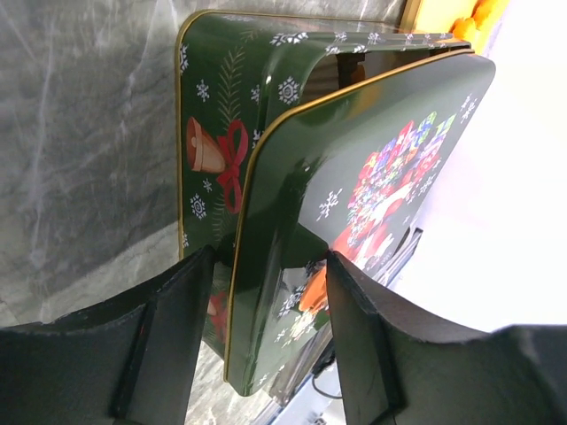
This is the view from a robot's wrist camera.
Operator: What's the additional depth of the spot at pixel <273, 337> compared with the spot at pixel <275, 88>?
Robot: 5.8 cm
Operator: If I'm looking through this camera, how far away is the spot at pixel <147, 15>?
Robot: 10.7 cm
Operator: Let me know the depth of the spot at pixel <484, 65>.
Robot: 18.7 cm
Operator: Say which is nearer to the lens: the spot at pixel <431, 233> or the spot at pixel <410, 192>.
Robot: The spot at pixel <410, 192>
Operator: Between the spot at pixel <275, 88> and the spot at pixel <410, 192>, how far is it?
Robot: 13.7 cm
